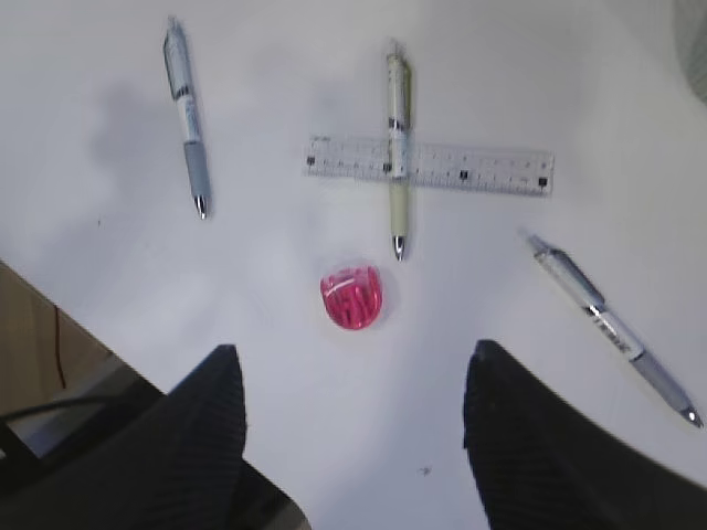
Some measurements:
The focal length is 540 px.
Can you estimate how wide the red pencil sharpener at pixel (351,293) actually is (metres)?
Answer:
about 0.038 m
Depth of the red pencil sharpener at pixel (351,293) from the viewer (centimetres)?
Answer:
about 34.7 cm
